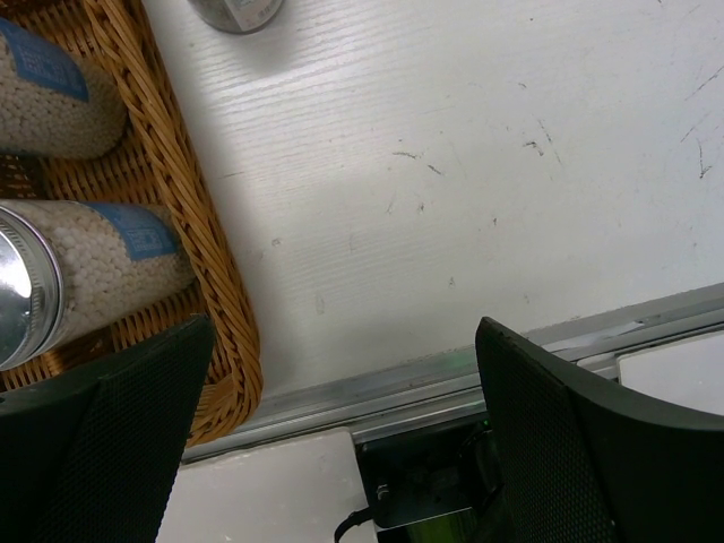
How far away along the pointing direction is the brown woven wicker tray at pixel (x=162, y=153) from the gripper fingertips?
Approx. 10.8 cm.
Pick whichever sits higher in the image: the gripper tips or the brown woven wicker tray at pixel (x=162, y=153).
The brown woven wicker tray at pixel (x=162, y=153).
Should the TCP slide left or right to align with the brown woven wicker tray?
Left.
